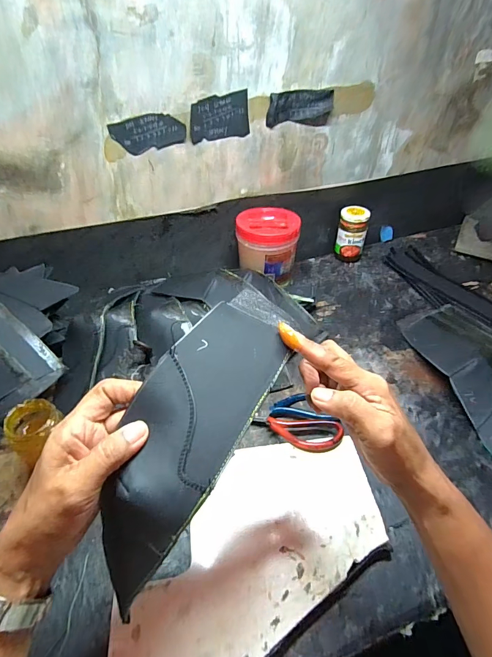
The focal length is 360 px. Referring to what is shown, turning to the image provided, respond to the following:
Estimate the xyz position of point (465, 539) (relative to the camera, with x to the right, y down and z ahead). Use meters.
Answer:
(0.158, 0.151, 0.261)

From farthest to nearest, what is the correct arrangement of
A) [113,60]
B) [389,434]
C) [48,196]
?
[48,196] > [113,60] > [389,434]

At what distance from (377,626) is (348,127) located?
2.553 ft

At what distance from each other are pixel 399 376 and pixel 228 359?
42.0cm

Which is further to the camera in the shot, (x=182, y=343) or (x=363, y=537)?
(x=363, y=537)

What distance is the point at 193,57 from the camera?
0.55 m

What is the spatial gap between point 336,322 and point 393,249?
28.5 cm

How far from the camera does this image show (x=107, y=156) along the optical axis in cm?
60.7

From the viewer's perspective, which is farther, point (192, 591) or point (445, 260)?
point (445, 260)

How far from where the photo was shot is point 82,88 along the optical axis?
0.54 meters

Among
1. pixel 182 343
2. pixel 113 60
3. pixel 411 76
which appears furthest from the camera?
pixel 411 76

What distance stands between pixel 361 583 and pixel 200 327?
1.130 ft

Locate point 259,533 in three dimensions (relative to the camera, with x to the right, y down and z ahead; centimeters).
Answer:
(1.6, 23.1, 41.1)

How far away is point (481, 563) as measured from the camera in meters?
0.26

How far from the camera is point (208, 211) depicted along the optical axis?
2.358 feet

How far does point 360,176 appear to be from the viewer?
793 millimetres

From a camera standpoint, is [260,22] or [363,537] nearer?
[363,537]

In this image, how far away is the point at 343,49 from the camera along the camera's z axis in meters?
0.61

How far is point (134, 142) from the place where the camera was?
1.982 feet

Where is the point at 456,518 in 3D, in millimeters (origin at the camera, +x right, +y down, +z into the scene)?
(153, 138, 265)

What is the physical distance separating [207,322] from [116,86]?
1.560ft

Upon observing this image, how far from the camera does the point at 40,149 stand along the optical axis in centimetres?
56.9

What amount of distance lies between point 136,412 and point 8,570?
12.1 cm
